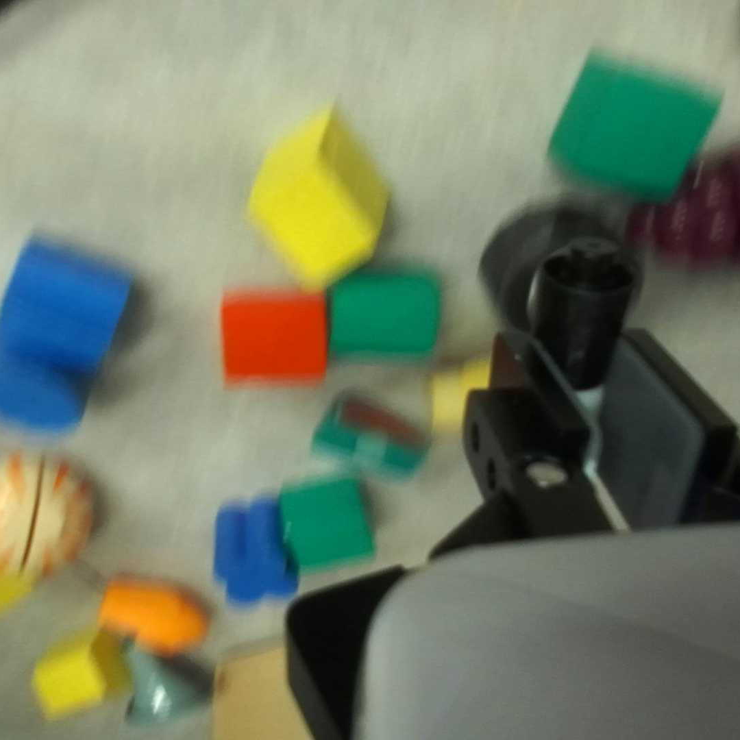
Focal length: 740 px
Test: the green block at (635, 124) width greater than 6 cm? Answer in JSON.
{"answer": false}
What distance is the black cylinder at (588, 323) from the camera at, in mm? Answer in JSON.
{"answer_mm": 147}
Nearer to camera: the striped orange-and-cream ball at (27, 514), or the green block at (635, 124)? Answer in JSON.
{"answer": "green block"}
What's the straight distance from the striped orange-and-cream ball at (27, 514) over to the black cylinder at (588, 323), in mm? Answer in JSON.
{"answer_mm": 248}
